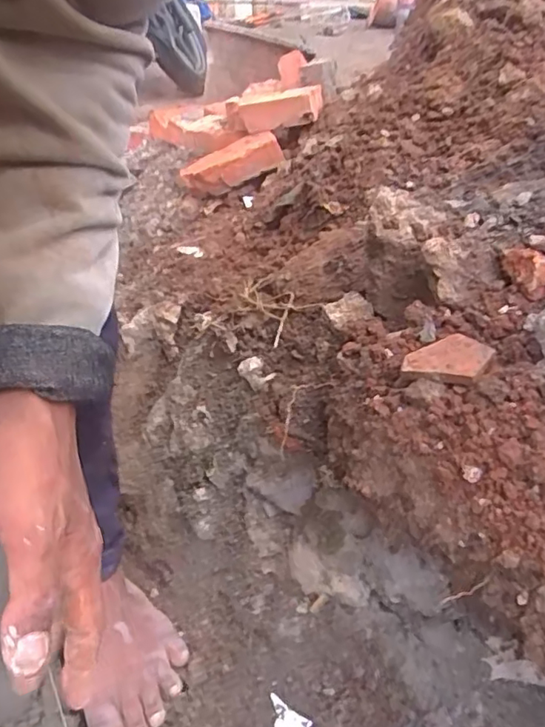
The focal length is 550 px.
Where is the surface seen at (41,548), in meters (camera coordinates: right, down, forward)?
(-0.103, 0.083, 0.243)

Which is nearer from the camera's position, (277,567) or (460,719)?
(460,719)

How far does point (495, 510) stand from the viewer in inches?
11.36

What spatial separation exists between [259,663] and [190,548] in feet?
0.414

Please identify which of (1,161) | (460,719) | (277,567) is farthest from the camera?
(277,567)

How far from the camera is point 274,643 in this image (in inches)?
18.72

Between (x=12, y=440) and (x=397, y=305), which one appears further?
(x=397, y=305)

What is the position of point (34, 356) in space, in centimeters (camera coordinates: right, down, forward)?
(-11.6, -0.3, 26.7)

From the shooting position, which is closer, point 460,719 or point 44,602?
point 44,602

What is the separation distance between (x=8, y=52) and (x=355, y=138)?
518 mm

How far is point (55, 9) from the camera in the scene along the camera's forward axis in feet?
0.848

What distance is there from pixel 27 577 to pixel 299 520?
0.848 feet

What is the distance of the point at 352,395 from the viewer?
0.399 metres

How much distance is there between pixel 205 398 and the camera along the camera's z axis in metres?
0.578

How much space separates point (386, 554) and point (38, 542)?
0.843 feet

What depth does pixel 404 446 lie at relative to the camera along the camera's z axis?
342mm

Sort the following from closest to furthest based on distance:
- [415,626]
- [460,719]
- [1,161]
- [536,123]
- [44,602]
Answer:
[44,602], [1,161], [460,719], [415,626], [536,123]

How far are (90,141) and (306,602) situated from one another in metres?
0.392

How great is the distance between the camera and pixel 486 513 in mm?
290

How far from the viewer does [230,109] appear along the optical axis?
0.861 m

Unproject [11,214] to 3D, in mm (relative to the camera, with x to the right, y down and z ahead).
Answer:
(-135, -77, 283)

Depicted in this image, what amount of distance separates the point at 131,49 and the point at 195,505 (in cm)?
39.9

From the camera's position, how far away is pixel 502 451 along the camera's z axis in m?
0.302
